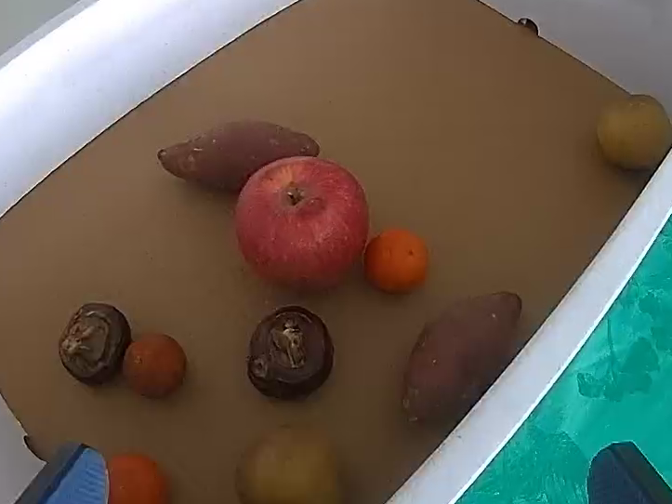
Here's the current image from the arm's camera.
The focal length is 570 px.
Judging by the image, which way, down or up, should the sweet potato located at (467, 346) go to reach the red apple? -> Up
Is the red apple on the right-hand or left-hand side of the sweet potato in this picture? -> Left
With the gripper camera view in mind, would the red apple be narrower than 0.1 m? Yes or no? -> Yes
